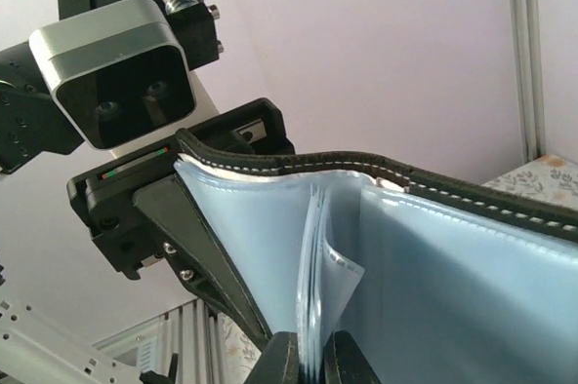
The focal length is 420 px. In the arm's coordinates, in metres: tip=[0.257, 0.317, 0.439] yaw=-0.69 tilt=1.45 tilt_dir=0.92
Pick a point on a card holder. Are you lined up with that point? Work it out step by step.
Card holder: at (478, 299)
Where the gripper would land, going straight down: (316, 353)
Offset right in the image ~ 0.038 m
Offset up in the image ~ 0.008 m
Image right, in the arm's axes = (cos(yaw), sin(yaw)) = (cos(-0.69), sin(-0.69)) = (0.771, -0.637)
Image up, in the arm's axes = (-sin(yaw), cos(yaw)) = (0.637, 0.771)
Move = offset right * image right + offset up * image up = 0.038 * (0.771, -0.637) + 0.008 * (0.637, 0.771) = (0.034, -0.018) m
Target = tip + move = (0.257, 0.317) + (0.034, -0.018) = (0.291, 0.299) m
Length of the move = sqrt(0.034**2 + (-0.018)**2) = 0.038 m
Lined up (within 0.02 m)? 0.038 >= 0.02, so no
